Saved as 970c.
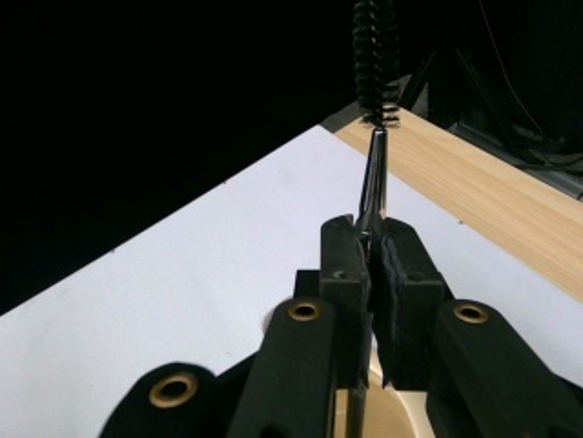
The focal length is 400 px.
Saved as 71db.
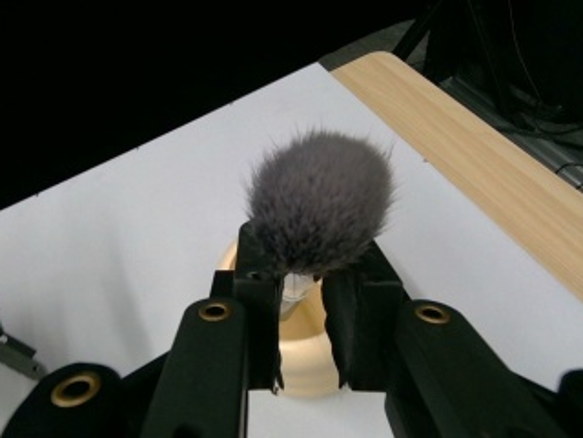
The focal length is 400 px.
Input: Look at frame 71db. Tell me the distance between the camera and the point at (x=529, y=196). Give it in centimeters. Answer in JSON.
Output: {"value_cm": 39.0}
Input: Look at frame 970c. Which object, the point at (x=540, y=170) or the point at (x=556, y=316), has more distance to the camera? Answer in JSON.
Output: {"value": "point at (x=540, y=170)"}
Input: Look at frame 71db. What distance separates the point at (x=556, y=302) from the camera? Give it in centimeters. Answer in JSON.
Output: {"value_cm": 30.9}
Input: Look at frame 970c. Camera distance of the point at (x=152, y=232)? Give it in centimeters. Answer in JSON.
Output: {"value_cm": 39.7}
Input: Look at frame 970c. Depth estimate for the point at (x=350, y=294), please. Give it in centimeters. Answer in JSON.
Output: {"value_cm": 7.4}
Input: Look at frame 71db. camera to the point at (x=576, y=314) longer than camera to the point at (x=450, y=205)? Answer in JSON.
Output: {"value": false}
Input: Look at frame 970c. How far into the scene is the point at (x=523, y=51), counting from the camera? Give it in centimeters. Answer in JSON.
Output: {"value_cm": 107.6}
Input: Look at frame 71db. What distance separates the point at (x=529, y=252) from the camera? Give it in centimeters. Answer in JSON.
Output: {"value_cm": 35.8}
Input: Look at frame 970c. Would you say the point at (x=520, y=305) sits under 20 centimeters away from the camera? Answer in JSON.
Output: {"value": false}
